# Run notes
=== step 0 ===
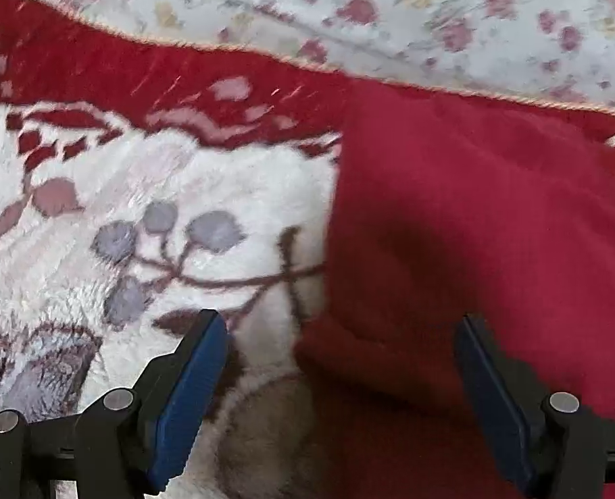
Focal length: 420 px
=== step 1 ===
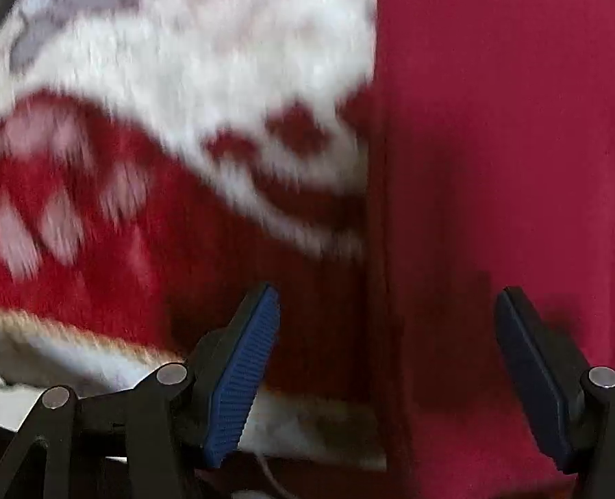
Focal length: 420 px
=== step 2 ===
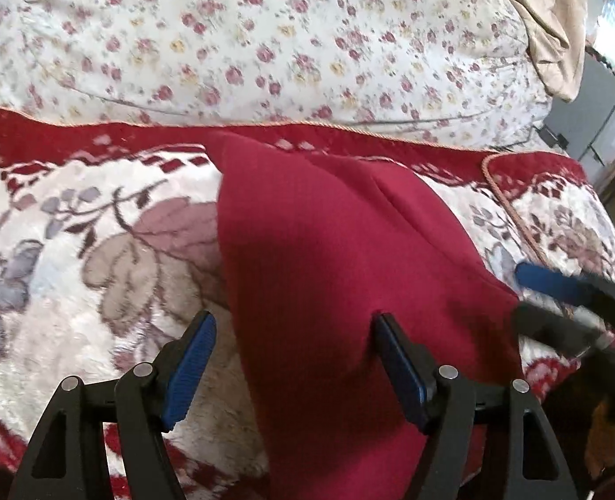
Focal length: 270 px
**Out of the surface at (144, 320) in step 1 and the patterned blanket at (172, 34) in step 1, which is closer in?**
the surface at (144, 320) in step 1

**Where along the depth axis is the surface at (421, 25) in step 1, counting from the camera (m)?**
0.157 meters

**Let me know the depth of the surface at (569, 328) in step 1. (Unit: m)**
0.129 meters

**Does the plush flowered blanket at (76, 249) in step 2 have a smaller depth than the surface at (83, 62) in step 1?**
no

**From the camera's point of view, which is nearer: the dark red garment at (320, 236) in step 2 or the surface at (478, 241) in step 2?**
the dark red garment at (320, 236) in step 2

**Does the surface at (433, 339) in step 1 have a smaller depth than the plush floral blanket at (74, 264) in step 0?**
yes

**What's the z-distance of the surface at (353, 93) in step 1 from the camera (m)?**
0.154 meters

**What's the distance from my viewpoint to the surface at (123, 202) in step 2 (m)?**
0.215 meters

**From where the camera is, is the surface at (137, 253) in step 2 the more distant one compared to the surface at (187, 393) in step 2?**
yes

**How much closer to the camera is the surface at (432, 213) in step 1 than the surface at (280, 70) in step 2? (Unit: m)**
0.221 meters

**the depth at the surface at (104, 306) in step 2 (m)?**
0.153 meters

